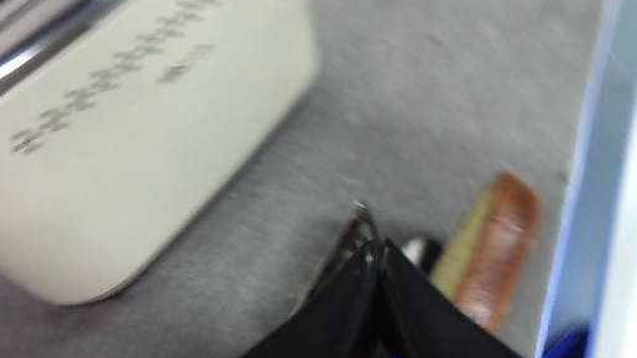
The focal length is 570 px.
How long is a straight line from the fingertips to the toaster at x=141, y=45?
~19.5 cm
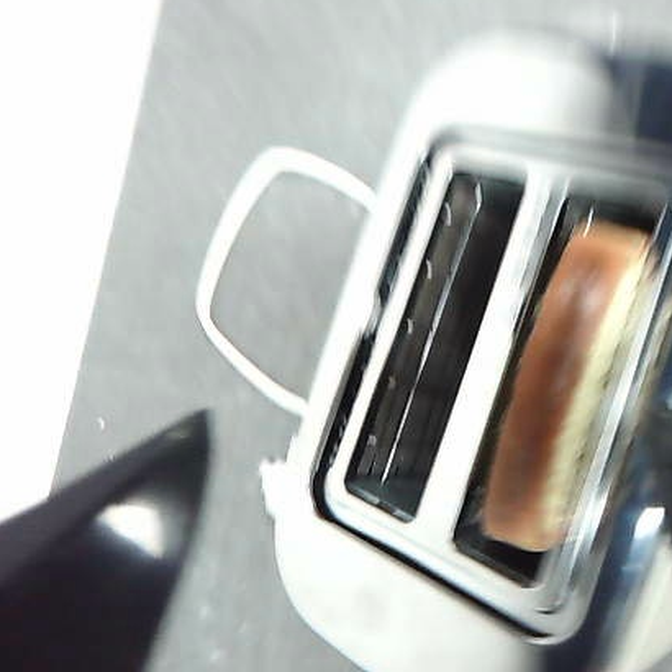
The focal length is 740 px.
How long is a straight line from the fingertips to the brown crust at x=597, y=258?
~12.6 cm
